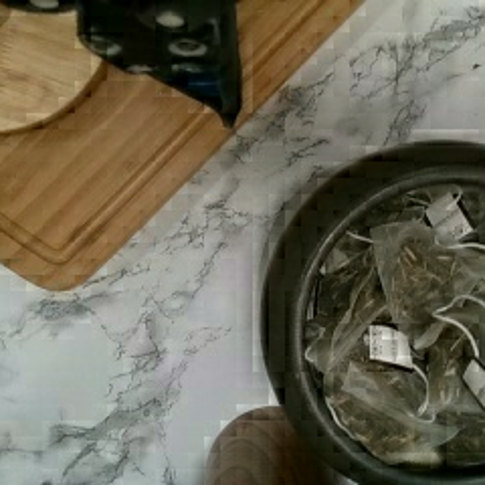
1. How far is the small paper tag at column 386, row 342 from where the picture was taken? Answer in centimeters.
25.1 cm.
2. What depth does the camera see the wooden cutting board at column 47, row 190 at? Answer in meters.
0.380 m, roughly.
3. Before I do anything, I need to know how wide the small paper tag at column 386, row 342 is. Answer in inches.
About 0.7 in, judging by the image.
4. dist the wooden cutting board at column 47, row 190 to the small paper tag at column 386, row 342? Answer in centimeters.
Somewhere around 23.4 cm.
